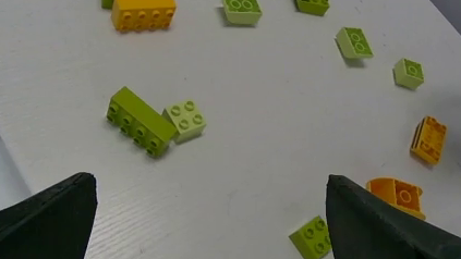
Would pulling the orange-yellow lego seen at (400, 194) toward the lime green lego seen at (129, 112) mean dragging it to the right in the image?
No

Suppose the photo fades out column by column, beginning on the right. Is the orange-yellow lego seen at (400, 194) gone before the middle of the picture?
Yes

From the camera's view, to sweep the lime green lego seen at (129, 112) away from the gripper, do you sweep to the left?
Yes

